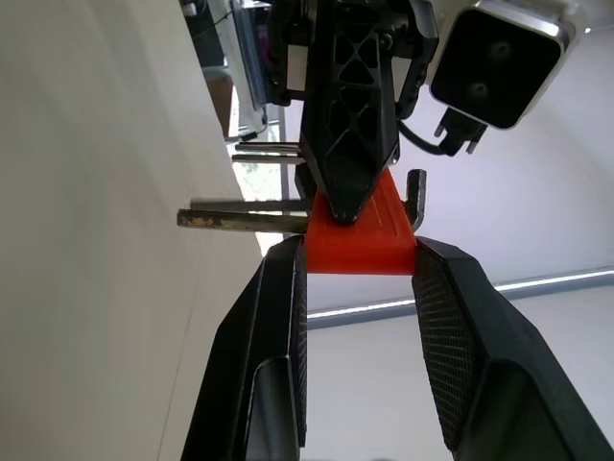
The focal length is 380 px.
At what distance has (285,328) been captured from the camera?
63 millimetres

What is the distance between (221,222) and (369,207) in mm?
49

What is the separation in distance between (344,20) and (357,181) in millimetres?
52

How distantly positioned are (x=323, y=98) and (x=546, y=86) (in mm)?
99

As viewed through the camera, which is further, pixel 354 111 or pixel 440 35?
pixel 440 35

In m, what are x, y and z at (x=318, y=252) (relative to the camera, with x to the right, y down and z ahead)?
(0.004, 0.006, 0.095)

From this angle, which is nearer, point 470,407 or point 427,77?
point 470,407

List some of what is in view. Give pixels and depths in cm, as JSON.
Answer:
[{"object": "loose hex key", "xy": [240, 220], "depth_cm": 12.1}]

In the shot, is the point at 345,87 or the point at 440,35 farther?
the point at 440,35

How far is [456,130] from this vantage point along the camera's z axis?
7.10 inches

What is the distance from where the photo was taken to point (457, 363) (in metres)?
0.066

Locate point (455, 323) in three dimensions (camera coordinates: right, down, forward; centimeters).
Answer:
(2.7, 1.7, 6.7)

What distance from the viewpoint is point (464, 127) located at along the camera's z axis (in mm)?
177

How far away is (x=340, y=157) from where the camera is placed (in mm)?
107

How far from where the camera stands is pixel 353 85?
10.9 cm

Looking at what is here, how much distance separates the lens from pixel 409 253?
0.309 feet

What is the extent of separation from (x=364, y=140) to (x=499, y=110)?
8.6cm

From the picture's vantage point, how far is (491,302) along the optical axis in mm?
67
